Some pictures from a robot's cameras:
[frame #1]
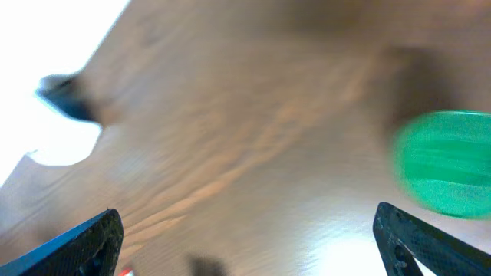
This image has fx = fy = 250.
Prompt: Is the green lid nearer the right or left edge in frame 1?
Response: right

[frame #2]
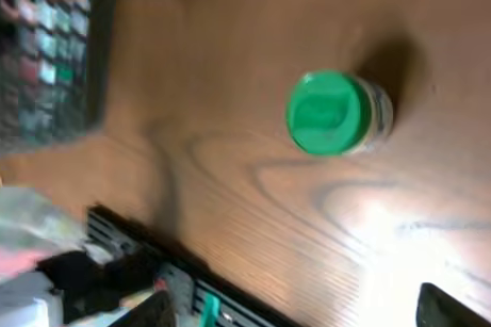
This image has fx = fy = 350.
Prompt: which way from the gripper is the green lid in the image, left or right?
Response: right

